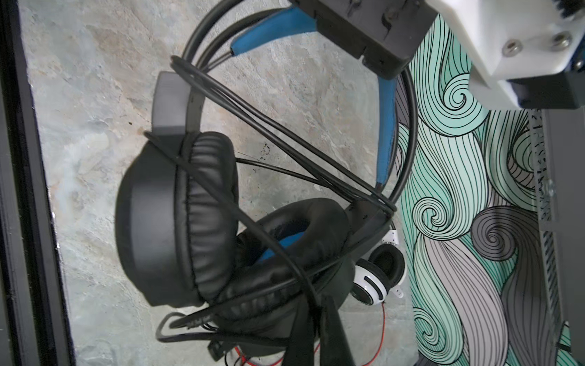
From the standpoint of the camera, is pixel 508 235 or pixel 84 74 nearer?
pixel 84 74

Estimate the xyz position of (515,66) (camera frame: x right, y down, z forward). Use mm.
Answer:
(107, -52, 100)

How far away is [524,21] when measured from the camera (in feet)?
0.306

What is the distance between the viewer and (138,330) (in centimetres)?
34.8

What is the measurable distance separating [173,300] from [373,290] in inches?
17.09

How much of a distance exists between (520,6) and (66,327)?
1.588ft

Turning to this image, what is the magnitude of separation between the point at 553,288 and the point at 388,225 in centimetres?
40.5

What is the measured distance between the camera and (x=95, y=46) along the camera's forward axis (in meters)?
0.330

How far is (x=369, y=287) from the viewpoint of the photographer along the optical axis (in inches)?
18.82

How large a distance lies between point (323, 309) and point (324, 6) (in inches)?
4.46

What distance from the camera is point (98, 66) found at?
33.2cm

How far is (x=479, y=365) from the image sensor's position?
580mm

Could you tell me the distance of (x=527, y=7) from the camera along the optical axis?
0.291ft

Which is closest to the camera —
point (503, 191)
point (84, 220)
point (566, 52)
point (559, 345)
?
point (566, 52)

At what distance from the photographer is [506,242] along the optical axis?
1.643 ft

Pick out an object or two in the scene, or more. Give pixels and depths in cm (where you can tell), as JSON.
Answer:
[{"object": "black headset", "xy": [175, 222], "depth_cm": 12.8}, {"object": "black cable", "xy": [274, 140]}]

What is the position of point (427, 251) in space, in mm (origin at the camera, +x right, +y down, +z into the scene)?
(399, 187, 658)

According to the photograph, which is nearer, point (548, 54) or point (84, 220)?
point (548, 54)
